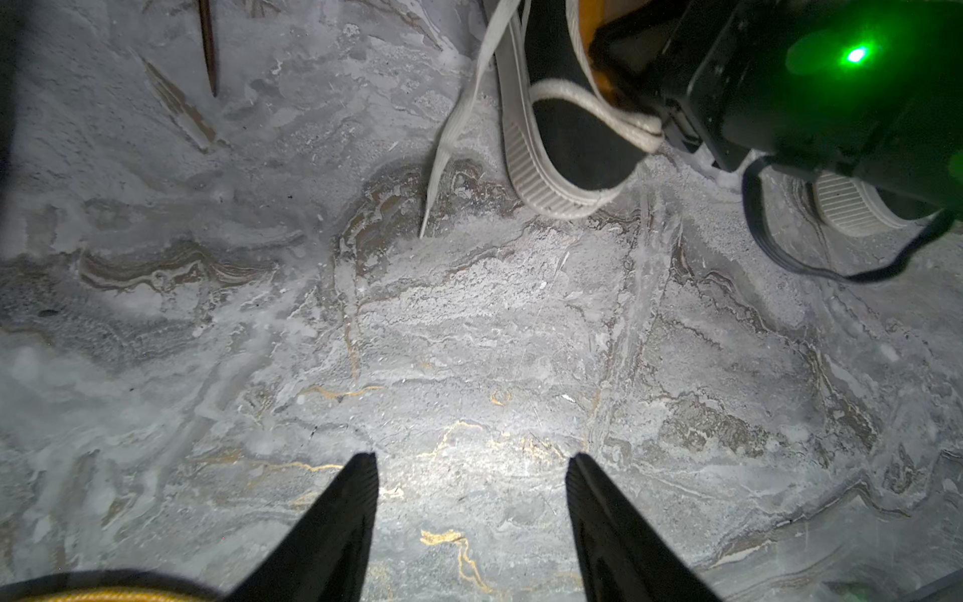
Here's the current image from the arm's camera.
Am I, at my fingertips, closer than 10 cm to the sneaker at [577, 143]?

no

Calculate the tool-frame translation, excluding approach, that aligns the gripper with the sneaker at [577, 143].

right: 6.4 cm, then up: 6.7 cm

